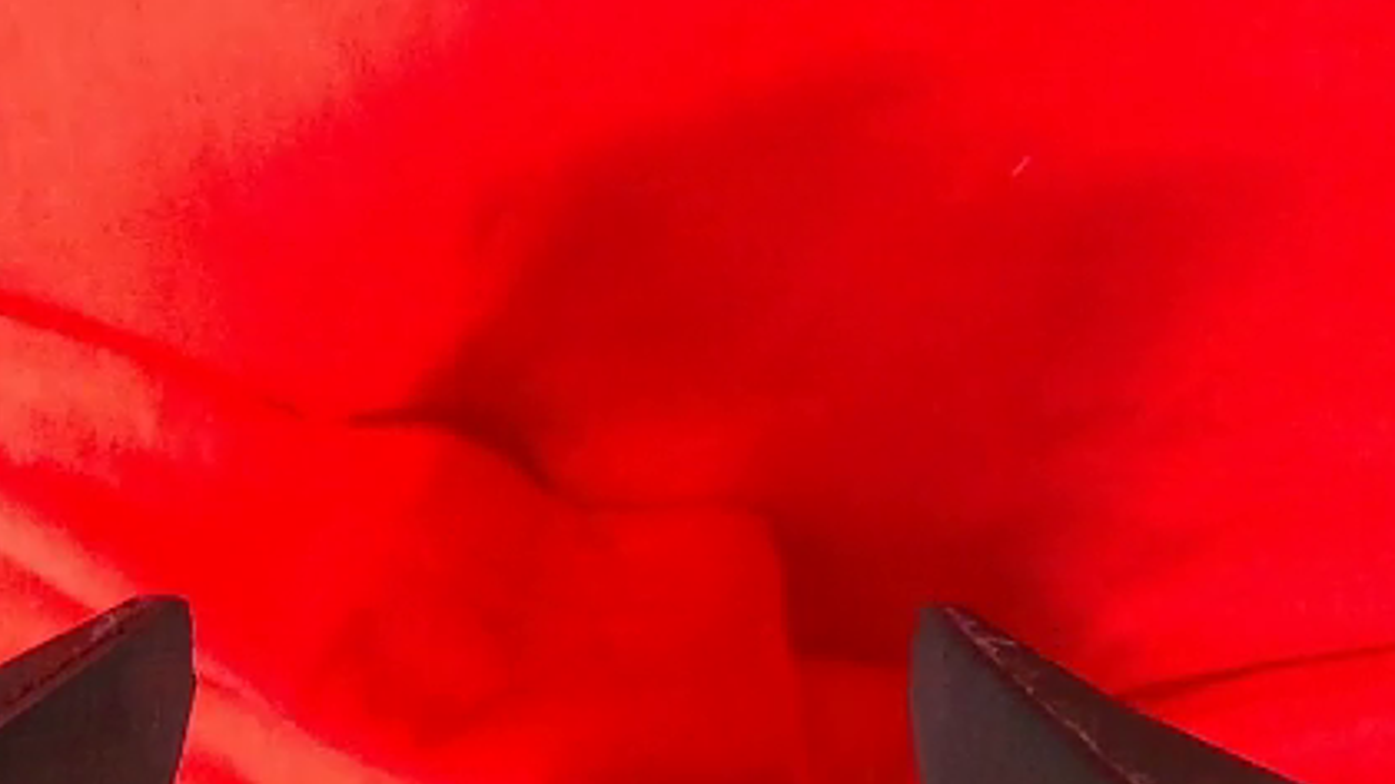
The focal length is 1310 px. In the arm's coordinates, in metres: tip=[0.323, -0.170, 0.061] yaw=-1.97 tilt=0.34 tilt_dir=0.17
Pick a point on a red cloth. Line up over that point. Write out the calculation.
Red cloth: at (566, 200)
Going straight down, the gripper lands at: (617, 420)
Error right in the picture ≈ -0.007 m
Error up in the picture ≈ 0.033 m
Picture right, in the arm's axes = (cos(yaw), sin(yaw)) = (cos(-1.97), sin(-1.97)) = (-0.389, -0.921)
Picture up, in the arm's axes = (-sin(yaw), cos(yaw)) = (0.921, -0.389)
Move = error right × picture right + error up × picture up = -0.007 × (-0.389, -0.921) + 0.033 × (0.921, -0.389) = (0.033, -0.006) m
Goal = tip + move = (0.323, -0.170) + (0.033, -0.006) = (0.356, -0.176) m
Distance to move = √(0.033² + (-0.006)²) = 0.034 m
Lined up to begin with (within 0.02 m)? 0.034 ≥ 0.02, so no
